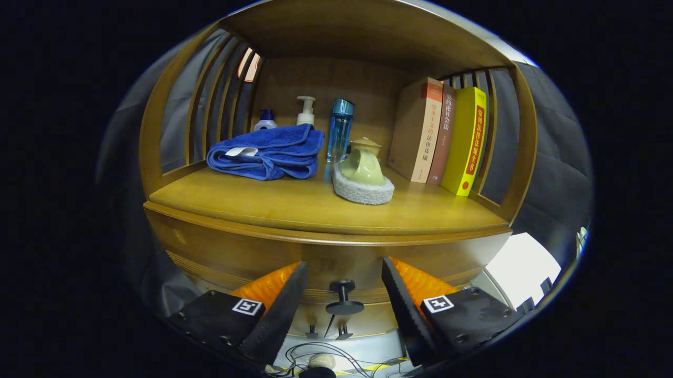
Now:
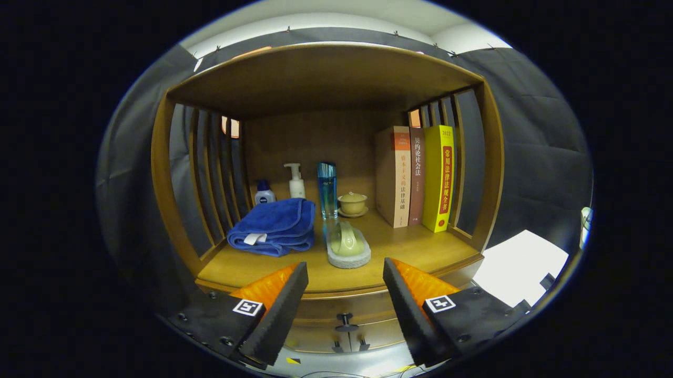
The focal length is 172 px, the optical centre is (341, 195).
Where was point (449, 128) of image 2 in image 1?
[483, 93]
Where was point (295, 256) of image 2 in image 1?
[288, 183]
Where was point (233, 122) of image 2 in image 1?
[256, 56]
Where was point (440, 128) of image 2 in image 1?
[475, 89]
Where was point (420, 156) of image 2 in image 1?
[450, 111]
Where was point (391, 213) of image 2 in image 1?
[410, 165]
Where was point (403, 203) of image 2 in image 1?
[426, 154]
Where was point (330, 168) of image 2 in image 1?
[349, 106]
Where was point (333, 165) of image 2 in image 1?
[352, 105]
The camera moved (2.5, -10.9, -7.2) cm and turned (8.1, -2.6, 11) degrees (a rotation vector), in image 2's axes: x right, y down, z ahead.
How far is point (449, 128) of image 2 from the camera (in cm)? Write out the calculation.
Match in image 1: (483, 93)
Lens distortion: too large to triangulate
Estimated depth ≈ 29.8 cm
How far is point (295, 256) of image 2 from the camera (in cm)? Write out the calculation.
Match in image 1: (288, 183)
Lens distortion: too large to triangulate
Estimated depth ≈ 30.7 cm
